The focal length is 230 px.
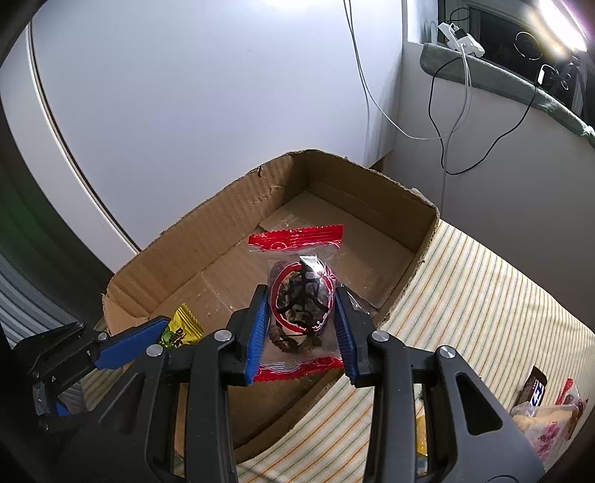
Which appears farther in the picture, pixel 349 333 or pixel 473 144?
pixel 473 144

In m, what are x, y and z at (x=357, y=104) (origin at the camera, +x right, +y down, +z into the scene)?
(0.108, -0.241, 0.364)

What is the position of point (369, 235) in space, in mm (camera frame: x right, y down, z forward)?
(71, 1, 227)

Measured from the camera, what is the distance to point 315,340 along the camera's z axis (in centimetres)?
9.9

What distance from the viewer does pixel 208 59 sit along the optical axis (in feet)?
0.527

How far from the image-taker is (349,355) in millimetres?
73

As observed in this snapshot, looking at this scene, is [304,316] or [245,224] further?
[245,224]

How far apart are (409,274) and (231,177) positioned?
0.735 feet

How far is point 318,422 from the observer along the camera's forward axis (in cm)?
12.4

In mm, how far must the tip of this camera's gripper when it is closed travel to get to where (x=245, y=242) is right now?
124

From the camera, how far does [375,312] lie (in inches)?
6.85

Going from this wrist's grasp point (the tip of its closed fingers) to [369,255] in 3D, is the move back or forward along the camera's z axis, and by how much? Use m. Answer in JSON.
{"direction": "forward", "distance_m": 0.082}

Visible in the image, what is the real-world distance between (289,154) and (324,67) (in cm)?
16.5

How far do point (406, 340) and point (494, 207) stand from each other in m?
0.502

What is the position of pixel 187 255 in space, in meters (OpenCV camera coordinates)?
(-0.105, 0.019, 0.197)

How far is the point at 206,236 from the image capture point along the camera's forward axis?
207mm

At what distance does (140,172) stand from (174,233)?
0.243 ft

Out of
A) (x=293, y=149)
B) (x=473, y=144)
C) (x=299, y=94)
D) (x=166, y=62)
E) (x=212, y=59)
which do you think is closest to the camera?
(x=166, y=62)

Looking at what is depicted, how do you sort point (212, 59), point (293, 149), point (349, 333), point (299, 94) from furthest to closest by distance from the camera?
point (293, 149) → point (299, 94) → point (212, 59) → point (349, 333)

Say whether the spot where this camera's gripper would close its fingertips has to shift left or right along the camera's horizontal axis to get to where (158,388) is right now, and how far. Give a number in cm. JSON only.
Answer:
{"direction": "left", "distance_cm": 4.3}

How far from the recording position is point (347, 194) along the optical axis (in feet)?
0.789

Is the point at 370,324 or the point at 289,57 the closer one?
the point at 370,324

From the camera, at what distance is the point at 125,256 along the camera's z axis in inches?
7.74

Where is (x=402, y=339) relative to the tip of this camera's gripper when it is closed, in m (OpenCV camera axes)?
(0.083, 0.049, 0.030)

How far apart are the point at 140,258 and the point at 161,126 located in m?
0.124

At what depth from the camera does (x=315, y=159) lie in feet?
0.788

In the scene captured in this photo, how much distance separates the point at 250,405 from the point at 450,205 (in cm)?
62.8
